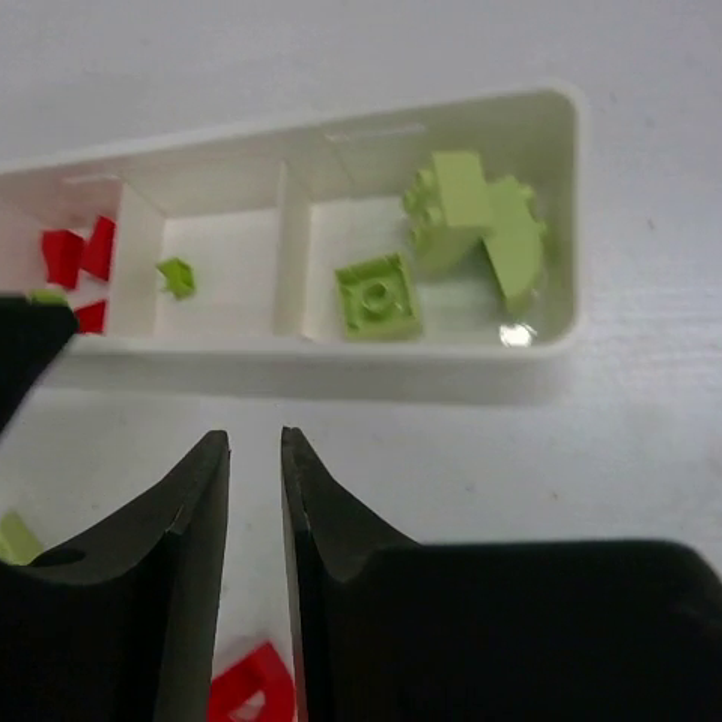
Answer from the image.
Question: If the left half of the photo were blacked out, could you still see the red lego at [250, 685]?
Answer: no

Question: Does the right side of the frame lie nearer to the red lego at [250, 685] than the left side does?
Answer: no

